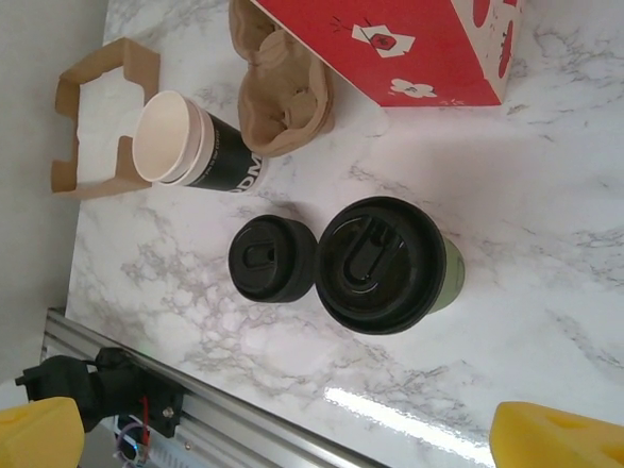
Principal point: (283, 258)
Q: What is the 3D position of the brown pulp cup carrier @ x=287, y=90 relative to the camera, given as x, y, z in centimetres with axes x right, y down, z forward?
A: (0.4, -17.9, 44.5)
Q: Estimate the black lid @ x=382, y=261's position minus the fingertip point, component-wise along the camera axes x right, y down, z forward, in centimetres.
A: (5.8, -3.5, 15.8)
